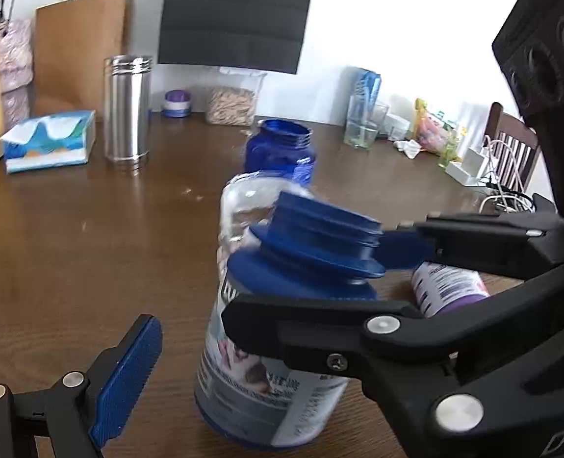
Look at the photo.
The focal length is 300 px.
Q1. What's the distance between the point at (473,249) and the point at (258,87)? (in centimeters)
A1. 52.3 cm

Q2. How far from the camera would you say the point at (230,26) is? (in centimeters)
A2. 41.7 cm

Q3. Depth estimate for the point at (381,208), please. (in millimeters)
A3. 411 mm

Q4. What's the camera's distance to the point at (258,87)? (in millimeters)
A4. 532 mm

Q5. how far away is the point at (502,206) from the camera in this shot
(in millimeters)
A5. 561 mm

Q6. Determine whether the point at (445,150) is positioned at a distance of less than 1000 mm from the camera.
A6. yes

